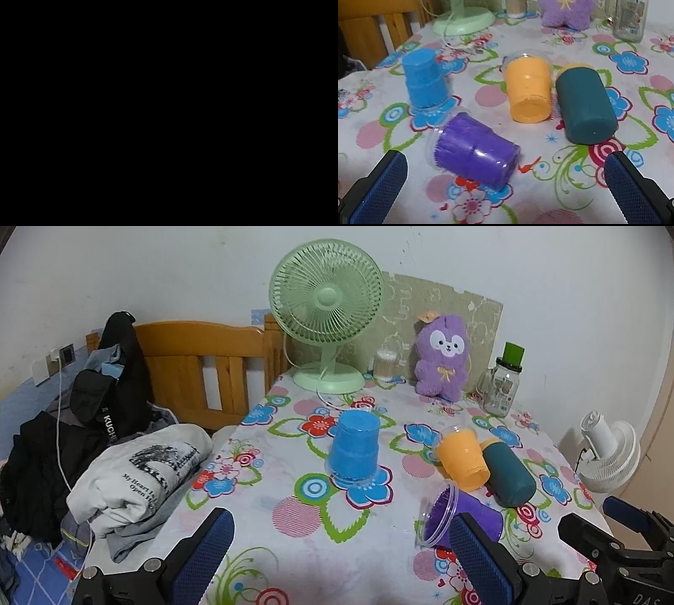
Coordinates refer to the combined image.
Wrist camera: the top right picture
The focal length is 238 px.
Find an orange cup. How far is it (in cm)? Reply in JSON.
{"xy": [529, 91], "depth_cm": 29.6}
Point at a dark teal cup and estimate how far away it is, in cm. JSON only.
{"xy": [584, 106], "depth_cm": 26.8}
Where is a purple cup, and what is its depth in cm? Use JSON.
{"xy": [478, 152], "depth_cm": 21.8}
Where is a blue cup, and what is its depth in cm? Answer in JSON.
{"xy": [425, 79], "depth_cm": 33.4}
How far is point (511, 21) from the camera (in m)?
0.631
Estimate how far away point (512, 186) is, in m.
0.244
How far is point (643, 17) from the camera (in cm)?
44.9
